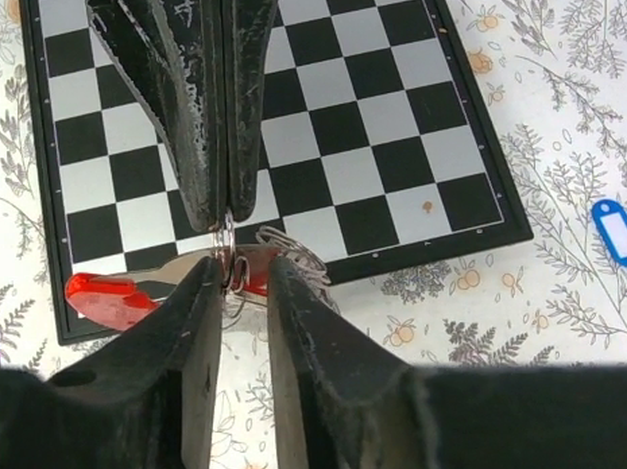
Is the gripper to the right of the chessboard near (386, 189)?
no
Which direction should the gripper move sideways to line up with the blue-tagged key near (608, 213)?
right
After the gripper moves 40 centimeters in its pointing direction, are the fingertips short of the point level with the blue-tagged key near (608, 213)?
no
